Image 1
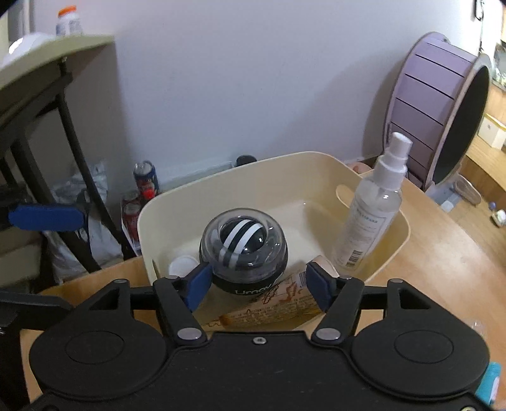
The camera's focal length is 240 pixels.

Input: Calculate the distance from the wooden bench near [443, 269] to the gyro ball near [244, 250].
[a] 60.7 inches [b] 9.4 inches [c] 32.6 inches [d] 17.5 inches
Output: [b]
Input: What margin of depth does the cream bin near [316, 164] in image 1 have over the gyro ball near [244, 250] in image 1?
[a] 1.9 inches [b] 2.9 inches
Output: [b]
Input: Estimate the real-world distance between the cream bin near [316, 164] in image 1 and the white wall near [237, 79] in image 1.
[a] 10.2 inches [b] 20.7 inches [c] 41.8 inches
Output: [b]
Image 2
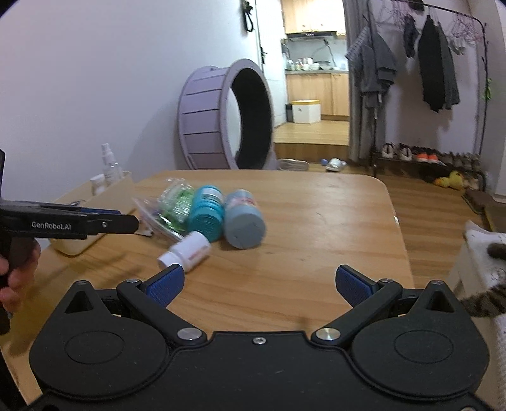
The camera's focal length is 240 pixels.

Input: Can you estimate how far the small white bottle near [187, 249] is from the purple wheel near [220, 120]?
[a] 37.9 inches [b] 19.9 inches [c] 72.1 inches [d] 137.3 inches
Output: [a]
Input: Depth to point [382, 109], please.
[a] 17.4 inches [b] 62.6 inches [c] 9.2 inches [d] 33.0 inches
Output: [b]
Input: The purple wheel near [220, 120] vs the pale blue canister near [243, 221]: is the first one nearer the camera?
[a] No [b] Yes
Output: [a]
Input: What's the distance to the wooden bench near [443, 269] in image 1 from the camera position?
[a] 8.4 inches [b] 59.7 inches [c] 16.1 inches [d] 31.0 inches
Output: [a]
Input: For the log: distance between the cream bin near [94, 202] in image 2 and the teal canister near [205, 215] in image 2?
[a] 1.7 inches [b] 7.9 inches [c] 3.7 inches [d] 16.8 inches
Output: [b]
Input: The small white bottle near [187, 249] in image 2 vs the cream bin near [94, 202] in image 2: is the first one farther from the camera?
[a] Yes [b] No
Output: [b]
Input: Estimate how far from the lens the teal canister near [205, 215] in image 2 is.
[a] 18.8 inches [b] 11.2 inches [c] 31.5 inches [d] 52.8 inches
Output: [b]
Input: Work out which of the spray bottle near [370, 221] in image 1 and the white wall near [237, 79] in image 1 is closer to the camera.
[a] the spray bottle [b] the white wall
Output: [a]
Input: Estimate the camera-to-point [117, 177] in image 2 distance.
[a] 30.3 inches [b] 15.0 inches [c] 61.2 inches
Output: [b]
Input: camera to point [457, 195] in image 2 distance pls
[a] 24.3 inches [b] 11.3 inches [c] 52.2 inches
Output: [c]
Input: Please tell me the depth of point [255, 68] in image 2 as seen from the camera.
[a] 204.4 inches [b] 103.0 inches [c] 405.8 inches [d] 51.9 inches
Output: [d]
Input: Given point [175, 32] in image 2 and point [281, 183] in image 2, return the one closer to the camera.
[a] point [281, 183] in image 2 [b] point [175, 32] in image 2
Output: [a]
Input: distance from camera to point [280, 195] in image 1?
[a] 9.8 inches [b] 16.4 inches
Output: [a]
